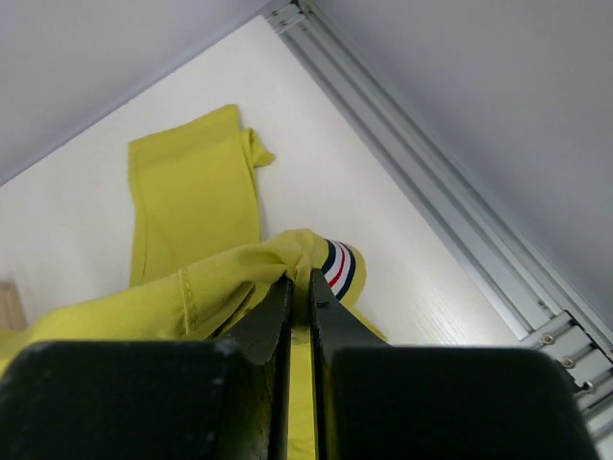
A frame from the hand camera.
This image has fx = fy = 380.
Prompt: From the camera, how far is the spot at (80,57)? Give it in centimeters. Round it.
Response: 54 centimeters

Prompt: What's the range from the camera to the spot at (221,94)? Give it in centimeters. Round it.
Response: 60 centimeters

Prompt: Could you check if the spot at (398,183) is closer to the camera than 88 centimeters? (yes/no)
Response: Yes

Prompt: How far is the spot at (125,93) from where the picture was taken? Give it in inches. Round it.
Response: 25 inches

